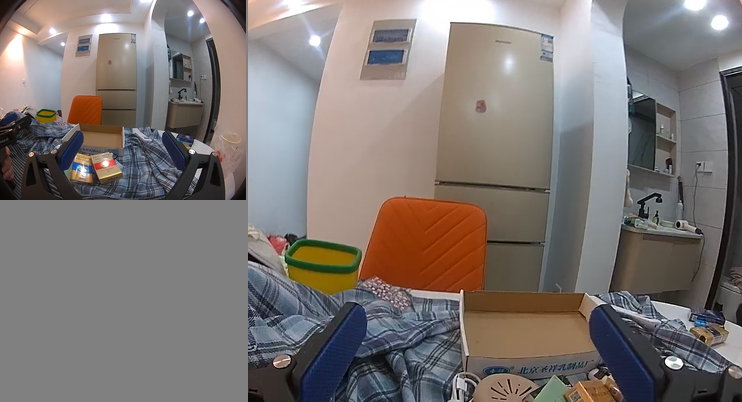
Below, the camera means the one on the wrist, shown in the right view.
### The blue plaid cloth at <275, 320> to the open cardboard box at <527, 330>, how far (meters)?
roughly 0.357 meters

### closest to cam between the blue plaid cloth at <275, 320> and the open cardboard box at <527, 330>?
the blue plaid cloth

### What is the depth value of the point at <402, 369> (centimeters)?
roughly 22.9 centimeters

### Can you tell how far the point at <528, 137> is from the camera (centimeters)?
roughly 116.3 centimeters

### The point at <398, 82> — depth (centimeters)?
roughly 151.9 centimeters

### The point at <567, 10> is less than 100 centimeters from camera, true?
nope

